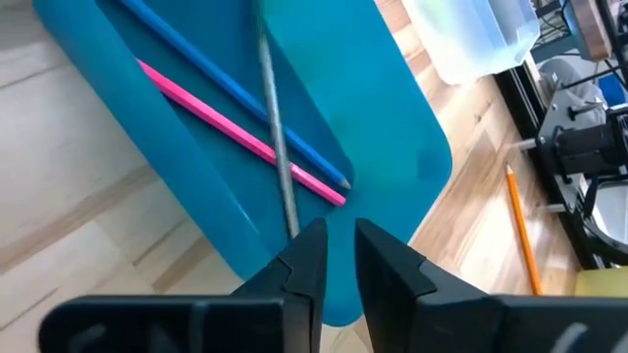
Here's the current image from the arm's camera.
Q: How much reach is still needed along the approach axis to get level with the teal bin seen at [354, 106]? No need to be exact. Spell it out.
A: One hundred thirteen millimetres.
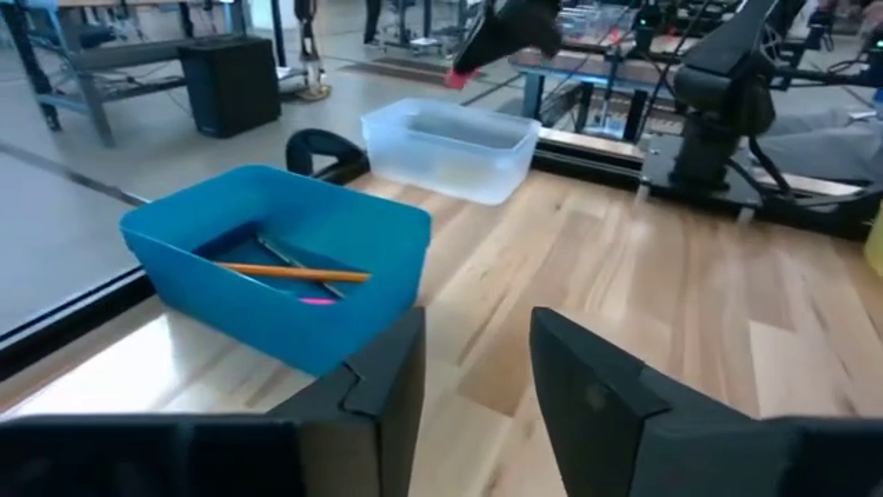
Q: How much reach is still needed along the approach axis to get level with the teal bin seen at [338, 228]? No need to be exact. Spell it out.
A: Two hundred fifty-eight millimetres.
